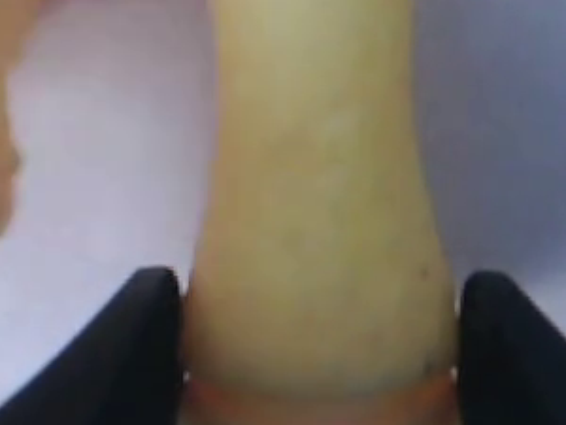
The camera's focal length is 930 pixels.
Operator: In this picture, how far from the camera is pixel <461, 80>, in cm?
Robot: 14.1 cm
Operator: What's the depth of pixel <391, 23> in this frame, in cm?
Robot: 10.6 cm
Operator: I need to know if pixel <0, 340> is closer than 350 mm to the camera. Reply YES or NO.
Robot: YES
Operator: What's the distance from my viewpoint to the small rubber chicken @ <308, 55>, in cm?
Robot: 10.3 cm
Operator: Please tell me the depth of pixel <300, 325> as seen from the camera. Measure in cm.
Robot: 10.5 cm
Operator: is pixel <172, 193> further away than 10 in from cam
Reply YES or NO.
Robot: NO
